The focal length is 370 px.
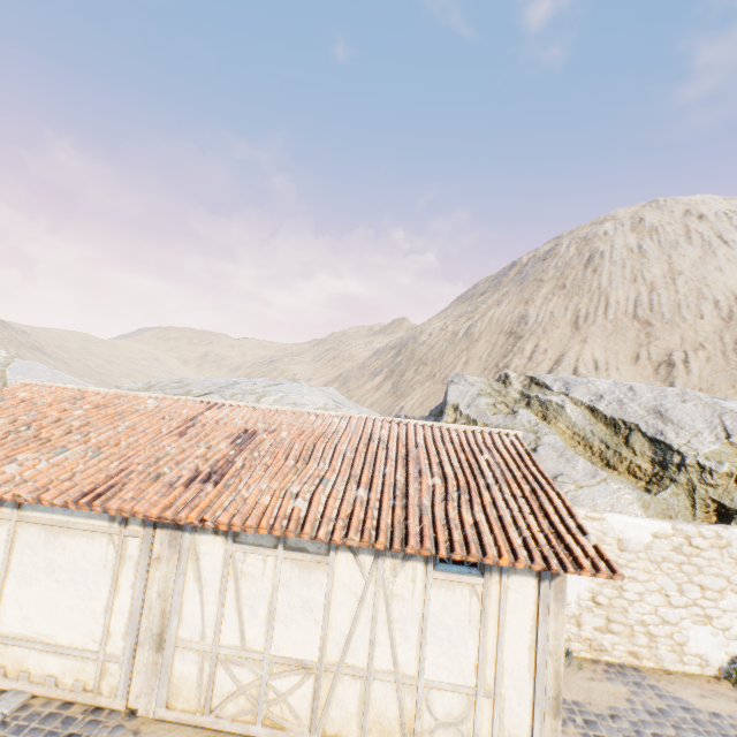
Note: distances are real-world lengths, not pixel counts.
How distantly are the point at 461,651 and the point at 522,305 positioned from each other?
53.9 metres

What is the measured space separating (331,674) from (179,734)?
2.21m

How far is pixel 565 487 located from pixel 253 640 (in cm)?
871

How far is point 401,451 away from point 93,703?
5.91m

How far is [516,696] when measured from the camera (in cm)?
502

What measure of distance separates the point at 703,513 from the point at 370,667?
10410 millimetres

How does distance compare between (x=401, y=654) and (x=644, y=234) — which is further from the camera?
(x=644, y=234)

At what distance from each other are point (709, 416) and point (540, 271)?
5565 centimetres

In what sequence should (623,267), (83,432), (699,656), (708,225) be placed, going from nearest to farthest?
(83,432) < (699,656) < (623,267) < (708,225)

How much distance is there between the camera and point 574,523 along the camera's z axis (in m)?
5.22

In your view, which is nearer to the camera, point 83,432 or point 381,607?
point 381,607

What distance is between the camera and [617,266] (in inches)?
1975

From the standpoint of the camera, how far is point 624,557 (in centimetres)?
800

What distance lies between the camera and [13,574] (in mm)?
5734

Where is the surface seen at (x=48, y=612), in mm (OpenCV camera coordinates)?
(-4878, 3718, 5625)

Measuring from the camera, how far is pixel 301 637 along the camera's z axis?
530cm

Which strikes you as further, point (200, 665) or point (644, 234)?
point (644, 234)

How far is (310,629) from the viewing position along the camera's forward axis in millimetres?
5305

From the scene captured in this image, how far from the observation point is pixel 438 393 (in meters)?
42.7

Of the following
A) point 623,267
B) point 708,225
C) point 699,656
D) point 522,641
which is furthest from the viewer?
point 708,225

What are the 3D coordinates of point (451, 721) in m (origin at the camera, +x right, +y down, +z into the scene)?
(1.14, 4.82, 5.04)

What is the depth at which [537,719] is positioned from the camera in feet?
16.2

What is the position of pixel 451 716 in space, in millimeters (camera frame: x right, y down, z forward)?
(1143, 4767, 5043)
